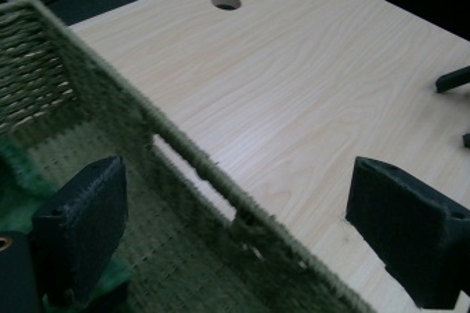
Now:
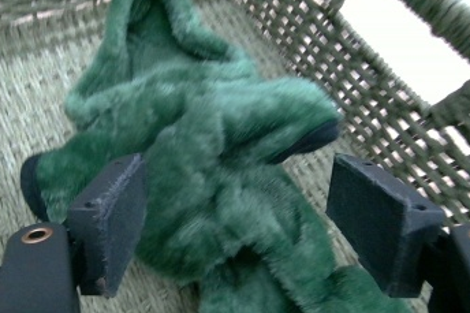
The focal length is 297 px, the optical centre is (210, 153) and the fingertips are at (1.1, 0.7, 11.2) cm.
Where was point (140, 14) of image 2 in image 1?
out of view
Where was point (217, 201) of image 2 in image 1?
out of view
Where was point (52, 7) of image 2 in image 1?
out of view
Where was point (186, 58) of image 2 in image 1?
[37, 201]
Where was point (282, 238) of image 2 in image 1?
out of view
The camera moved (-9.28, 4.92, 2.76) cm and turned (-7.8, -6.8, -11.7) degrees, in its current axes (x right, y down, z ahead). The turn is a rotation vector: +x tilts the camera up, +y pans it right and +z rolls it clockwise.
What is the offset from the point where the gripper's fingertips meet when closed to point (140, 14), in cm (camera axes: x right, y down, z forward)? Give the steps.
Same point in image 1: out of view, so can't triangulate
Depth by eye ≈ 20.4 cm
Right of the camera ≈ -4.9 cm
Down from the camera ≈ -9.7 cm
Offset = (right, down, depth) - fingertips = (-4.9, -9.7, 20.4) - (1.1, 0.7, 11.2) = (-6.0, -10.4, 9.2) cm
Would closing now pinch that exact spot? no
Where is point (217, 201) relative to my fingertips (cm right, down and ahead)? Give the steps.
Same point in image 1: out of view, so can't triangulate
Depth by eye ≈ 14.8 cm
Right of the camera = (x - centre x) · depth / focal length = (217 - 210) · 14.8 / 297 = 0.3 cm
Down from the camera = (y - centre y) · depth / focal length = (201 - 153) · 14.8 / 297 = 2.4 cm
Offset = (right, down, depth) - fingertips = (0.3, 2.4, 14.8) - (1.1, 0.7, 11.2) = (-0.8, 1.7, 3.6) cm
Would closing now pinch that exact spot? no
